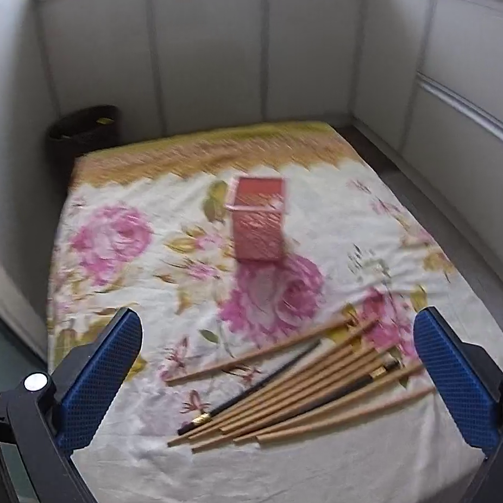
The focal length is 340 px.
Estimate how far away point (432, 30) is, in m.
0.826
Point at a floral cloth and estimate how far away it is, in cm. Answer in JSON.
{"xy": [142, 239], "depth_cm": 48.7}
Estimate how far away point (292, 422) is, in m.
0.304
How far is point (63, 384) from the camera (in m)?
0.065
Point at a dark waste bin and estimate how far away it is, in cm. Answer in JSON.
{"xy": [90, 129], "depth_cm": 82.8}
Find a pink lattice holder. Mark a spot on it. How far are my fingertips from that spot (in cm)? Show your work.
Where the fingertips would meet: pixel (279, 307), depth ≈ 13.1 cm
Pink lattice holder: pixel (257, 200), depth ≈ 42.1 cm
Ahead = object depth - fingertip depth = 42.1 - 13.1 = 29.0 cm
Right of the fingertips ≈ -2.9 cm
Down from the fingertips ≈ -5.8 cm
Straight-line distance = sqrt(ahead^2 + right^2 + down^2) = sqrt(29.0^2 + (-2.9)^2 + (-5.8)^2) = 29.7 cm
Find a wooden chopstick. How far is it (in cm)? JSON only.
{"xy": [338, 320], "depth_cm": 40.5}
